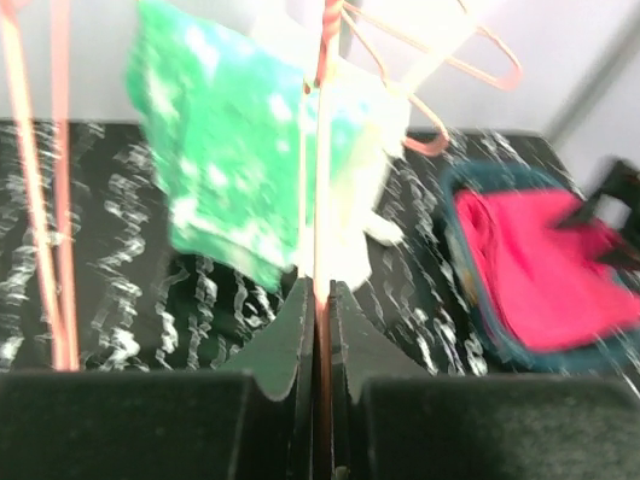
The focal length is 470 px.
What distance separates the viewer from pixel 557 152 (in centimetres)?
102.8

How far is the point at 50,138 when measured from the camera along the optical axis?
756 millimetres

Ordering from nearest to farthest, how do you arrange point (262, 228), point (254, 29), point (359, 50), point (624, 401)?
point (624, 401)
point (262, 228)
point (254, 29)
point (359, 50)

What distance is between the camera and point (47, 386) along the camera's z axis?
0.112ft

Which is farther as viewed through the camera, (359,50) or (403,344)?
(359,50)

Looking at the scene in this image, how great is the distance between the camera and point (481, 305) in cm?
63.7

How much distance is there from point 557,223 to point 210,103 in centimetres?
49.6

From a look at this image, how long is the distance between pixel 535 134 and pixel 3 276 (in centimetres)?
103.4

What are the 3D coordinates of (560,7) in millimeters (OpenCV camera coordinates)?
(416, -402, 787)

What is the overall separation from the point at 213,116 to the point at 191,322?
0.300 m

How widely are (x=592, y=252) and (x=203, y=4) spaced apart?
67.2 cm

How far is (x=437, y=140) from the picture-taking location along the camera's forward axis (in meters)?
0.950

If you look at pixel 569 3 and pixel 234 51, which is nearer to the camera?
pixel 234 51

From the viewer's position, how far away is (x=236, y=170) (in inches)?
18.51

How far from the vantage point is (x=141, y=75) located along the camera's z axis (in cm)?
47.8

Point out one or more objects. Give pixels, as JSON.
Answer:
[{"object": "empty pink wire hanger", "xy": [330, 59]}]

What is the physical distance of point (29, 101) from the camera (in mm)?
748

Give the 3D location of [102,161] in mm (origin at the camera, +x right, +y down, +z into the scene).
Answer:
(-348, -126, 756)
